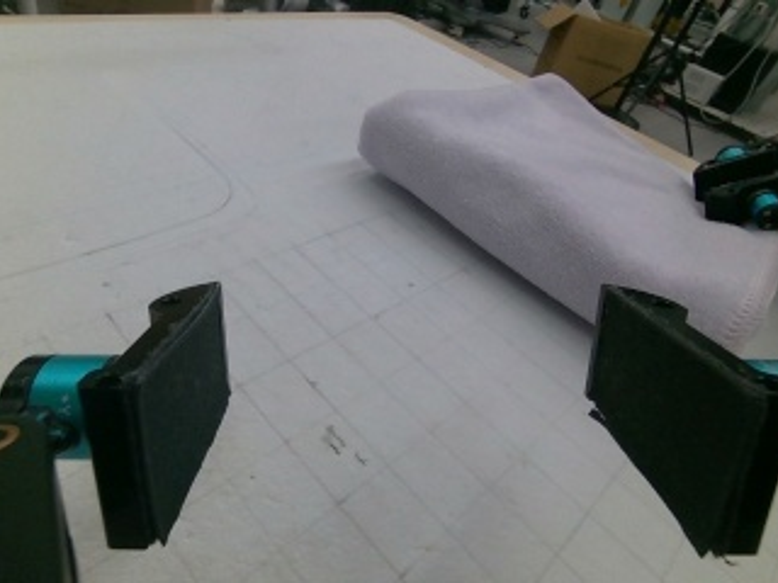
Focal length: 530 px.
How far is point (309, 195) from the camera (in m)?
0.254
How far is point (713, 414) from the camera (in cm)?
7.0
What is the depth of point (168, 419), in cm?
7.5
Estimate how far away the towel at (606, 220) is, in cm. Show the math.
Real span ≈ 17.8 cm
Opposite edges: (409, 92), (760, 320)
Span in pixels = √((760 - 409)² + (320 - 92)²) = 419 px
Distance from the camera = focal length × real span / span in pixels = 530 × 17.8 / 419 = 22.5 cm
